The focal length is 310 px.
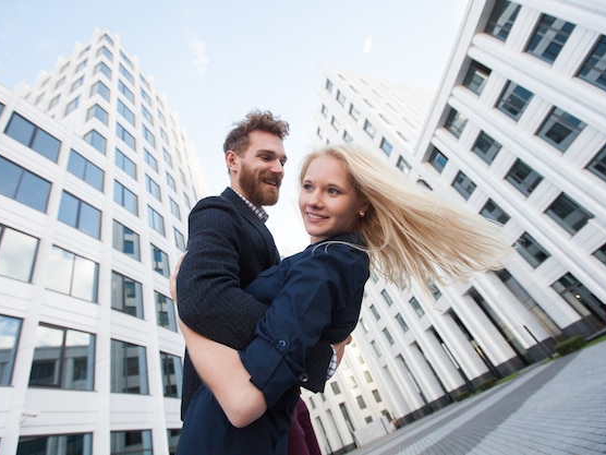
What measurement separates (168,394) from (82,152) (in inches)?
550

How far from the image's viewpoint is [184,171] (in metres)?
33.2

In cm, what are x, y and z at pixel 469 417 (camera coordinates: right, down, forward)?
(689, 788, 1317)

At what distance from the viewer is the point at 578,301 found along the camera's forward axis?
1831cm

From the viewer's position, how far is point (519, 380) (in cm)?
1700

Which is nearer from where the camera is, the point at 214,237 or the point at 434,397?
the point at 214,237

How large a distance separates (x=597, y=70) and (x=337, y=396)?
45441mm

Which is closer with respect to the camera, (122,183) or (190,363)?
(190,363)

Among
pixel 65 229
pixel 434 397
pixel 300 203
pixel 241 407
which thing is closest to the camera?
pixel 241 407

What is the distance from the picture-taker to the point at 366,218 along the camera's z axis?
2595 mm

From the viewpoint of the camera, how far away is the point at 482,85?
20.7 metres

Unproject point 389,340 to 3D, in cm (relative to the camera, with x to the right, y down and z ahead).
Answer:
(1003, 1318, 3656)

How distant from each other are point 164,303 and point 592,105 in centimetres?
2428

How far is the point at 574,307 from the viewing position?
60.6 feet

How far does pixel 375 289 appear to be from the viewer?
3682cm

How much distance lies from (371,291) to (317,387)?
37.9 m

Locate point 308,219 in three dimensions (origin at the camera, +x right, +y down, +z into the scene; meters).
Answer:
(0.04, -0.05, 2.21)

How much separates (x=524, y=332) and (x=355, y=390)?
31871mm

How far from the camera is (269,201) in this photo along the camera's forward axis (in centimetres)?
235

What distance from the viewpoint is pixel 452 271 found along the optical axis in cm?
268

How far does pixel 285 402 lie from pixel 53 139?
19.7 metres

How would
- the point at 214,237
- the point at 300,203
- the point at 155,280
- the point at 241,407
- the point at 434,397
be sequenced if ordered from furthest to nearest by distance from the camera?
the point at 434,397 > the point at 155,280 > the point at 300,203 > the point at 214,237 > the point at 241,407

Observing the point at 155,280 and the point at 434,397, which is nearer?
the point at 155,280
